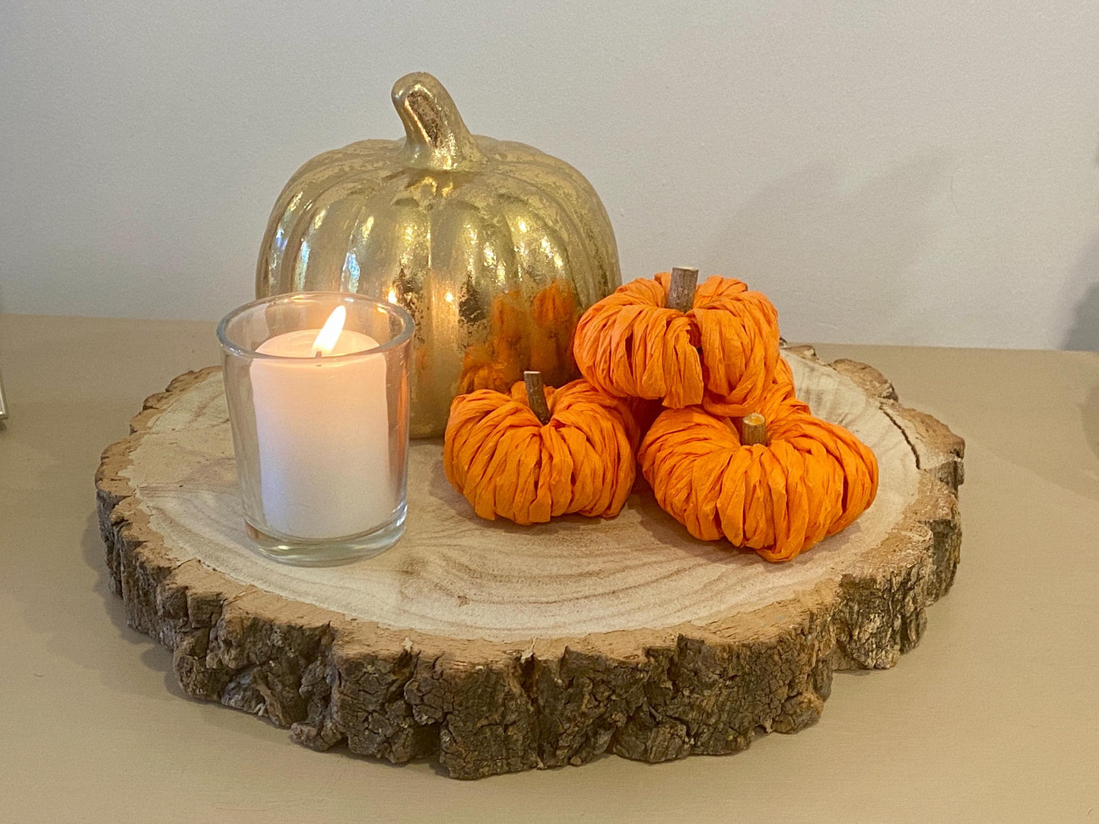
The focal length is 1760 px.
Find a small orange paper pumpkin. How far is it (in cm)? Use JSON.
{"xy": [760, 476], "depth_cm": 56.5}
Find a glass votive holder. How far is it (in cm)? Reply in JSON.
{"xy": [319, 422], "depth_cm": 55.6}
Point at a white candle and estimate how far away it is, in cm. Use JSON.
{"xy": [323, 434], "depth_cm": 55.8}
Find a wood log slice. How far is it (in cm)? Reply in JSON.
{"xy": [525, 604], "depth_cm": 55.2}
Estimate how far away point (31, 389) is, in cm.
80.4
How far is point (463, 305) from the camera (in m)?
0.632
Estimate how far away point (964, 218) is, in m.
0.911
